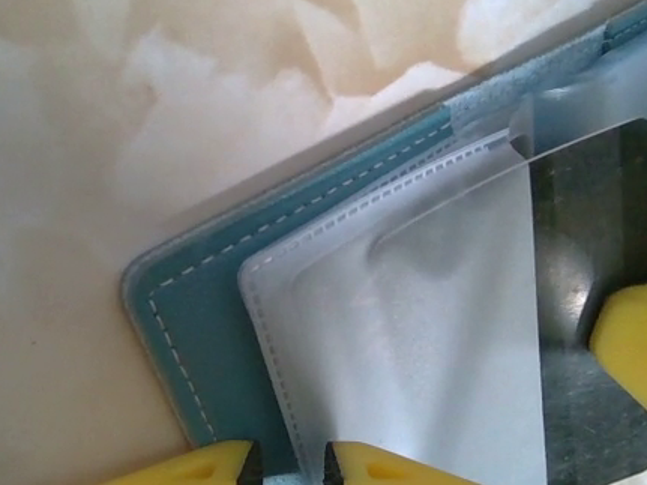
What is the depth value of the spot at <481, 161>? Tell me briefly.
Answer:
The spot at <481, 161> appears at a camera distance of 9.4 cm.
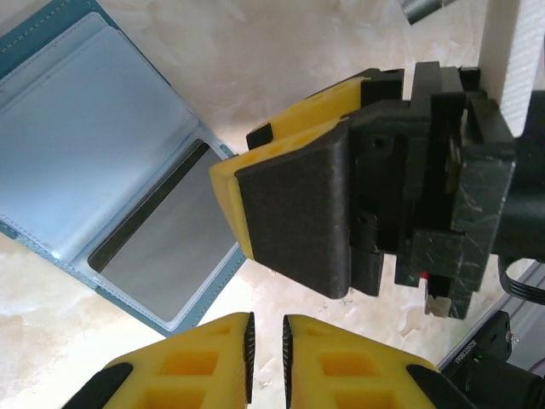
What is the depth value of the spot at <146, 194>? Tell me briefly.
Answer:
The spot at <146, 194> appears at a camera distance of 17.7 cm.
